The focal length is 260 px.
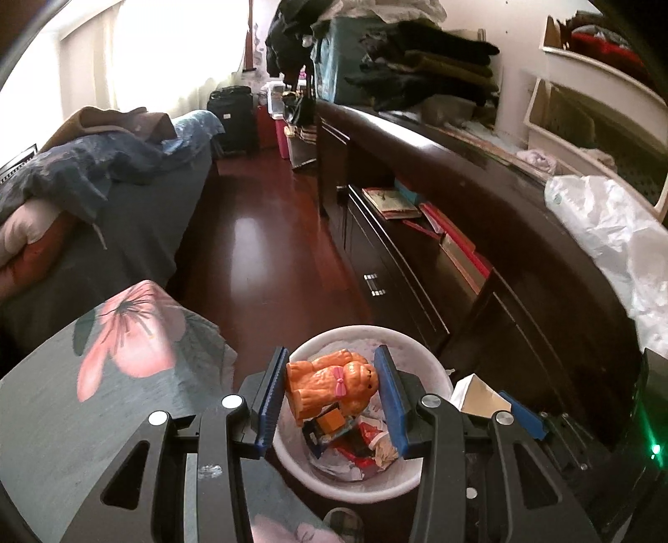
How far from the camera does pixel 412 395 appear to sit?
3.24 inches

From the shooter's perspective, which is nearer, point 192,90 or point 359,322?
point 359,322

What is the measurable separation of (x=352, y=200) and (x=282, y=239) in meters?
0.563

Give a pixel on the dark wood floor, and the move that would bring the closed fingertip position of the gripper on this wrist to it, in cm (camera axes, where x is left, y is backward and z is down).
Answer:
[255, 259], offset (34.3, -100.8, -16.1)

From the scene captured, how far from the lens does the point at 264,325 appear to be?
88.8 centimetres

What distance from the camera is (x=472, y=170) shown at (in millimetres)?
264

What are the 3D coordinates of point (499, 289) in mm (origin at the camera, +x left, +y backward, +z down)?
(-210, -268, 3)

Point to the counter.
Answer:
[84,418]

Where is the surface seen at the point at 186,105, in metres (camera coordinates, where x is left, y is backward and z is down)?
(1.520, -1.872, -1.927)

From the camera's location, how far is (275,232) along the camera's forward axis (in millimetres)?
1294

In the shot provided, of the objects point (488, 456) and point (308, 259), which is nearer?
point (488, 456)

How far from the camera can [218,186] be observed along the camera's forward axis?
173.5 cm

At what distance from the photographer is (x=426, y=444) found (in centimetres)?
6.2

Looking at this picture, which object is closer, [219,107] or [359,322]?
[359,322]

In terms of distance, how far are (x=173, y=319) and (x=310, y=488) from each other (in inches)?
10.81

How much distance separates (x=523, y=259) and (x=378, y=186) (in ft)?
2.138

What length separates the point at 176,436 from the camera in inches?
2.36

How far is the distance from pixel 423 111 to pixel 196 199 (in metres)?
1.171

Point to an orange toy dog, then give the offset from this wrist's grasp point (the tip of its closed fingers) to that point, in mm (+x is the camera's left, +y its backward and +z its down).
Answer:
(330, 386), offset (0, 30, 7)

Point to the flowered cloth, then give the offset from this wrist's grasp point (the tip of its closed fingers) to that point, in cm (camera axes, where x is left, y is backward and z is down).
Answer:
(130,338), offset (22.2, -8.5, 2.3)

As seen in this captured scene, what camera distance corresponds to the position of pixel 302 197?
1.561 metres

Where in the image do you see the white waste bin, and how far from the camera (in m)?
(375, 491), 0.195 m
